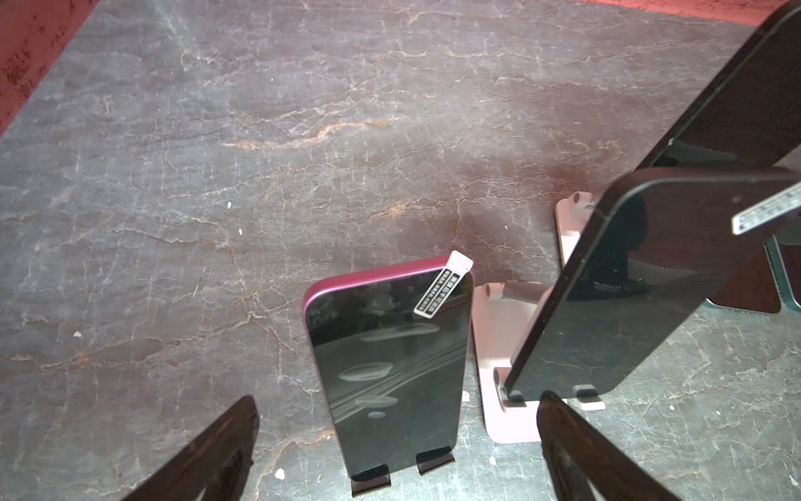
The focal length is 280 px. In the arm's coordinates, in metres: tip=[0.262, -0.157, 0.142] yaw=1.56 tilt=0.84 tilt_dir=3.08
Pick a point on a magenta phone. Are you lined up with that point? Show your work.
Magenta phone: pixel (391, 368)
Going straight down, the gripper lands at: (388, 397)
Offset right in the image ≈ 0.001 m
Offset up in the image ≈ 0.012 m
Image right, in the arm's axes = (cos(yaw), sin(yaw)) = (cos(1.56), sin(1.56)) = (0.011, 1.000)
Image up, in the arm's axes = (-sin(yaw), cos(yaw)) = (-1.000, 0.011)
Move = offset right * image right + offset up * image up = 0.001 * (0.011, 1.000) + 0.012 * (-1.000, 0.011) = (-0.012, 0.001) m
Target = tip + move = (0.262, -0.157) + (-0.012, 0.001) = (0.250, -0.156) m
Distance to move = sqrt((-0.012)^2 + 0.001^2) = 0.012 m
Lined up (within 0.02 m)? 0.012 < 0.02, so yes
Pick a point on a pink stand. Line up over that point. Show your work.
Pink stand: pixel (493, 347)
Going straight down, the gripper lands at: (388, 397)
Offset right in the image ≈ 0.089 m
Offset up in the image ≈ 0.026 m
Image right, in the arm's axes = (cos(yaw), sin(yaw)) = (cos(1.56), sin(1.56)) = (0.011, 1.000)
Image up, in the arm's axes = (-sin(yaw), cos(yaw)) = (-1.000, 0.011)
Move = offset right * image right + offset up * image up = 0.089 * (0.011, 1.000) + 0.026 * (-1.000, 0.011) = (-0.025, 0.089) m
Target = tip + move = (0.262, -0.157) + (-0.025, 0.089) = (0.237, -0.068) m
Distance to move = sqrt((-0.025)^2 + 0.089^2) = 0.092 m
Lined up already (within 0.02 m)? 0.092 >= 0.02, so no
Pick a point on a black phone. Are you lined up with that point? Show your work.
Black phone: pixel (628, 303)
Going straight down, the gripper lands at: (388, 397)
Offset right in the image ≈ 0.106 m
Offset up in the image ≈ 0.036 m
Image right, in the arm's axes = (cos(yaw), sin(yaw)) = (cos(1.56), sin(1.56)) = (0.011, 1.000)
Image up, in the arm's axes = (-sin(yaw), cos(yaw)) = (-1.000, 0.011)
Move = offset right * image right + offset up * image up = 0.106 * (0.011, 1.000) + 0.036 * (-1.000, 0.011) = (-0.035, 0.106) m
Target = tip + move = (0.262, -0.157) + (-0.035, 0.106) = (0.227, -0.051) m
Distance to move = sqrt((-0.035)^2 + 0.106^2) = 0.112 m
Lined up (within 0.02 m)? 0.112 >= 0.02, so no
